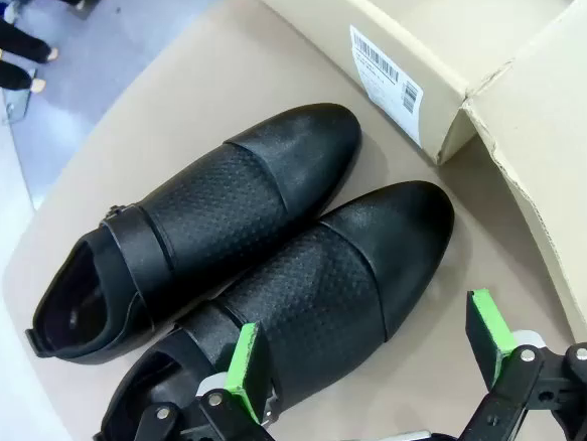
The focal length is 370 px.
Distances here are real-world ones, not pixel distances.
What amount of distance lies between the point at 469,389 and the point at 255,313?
0.161m

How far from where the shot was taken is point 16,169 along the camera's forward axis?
1.749 meters

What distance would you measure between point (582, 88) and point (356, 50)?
4.60 inches

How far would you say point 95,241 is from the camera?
0.190 meters

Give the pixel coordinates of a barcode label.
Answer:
[385,81]

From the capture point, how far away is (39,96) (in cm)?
175.0

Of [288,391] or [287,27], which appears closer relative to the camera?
[288,391]

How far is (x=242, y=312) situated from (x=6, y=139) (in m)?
2.552

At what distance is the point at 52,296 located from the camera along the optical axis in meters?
0.201

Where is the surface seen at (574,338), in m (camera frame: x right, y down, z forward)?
(0.188, 0.080, 0.184)

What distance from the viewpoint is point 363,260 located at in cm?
20.2

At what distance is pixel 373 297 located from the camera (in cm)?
20.0

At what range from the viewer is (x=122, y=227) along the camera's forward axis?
0.638 feet

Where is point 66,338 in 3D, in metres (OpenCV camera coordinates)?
(-0.148, 0.076, 0.197)

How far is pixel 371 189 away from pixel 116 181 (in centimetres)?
22.7

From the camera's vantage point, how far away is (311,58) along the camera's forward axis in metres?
0.266

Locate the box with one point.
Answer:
(425, 35)

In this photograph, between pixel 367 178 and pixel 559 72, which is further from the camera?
pixel 367 178
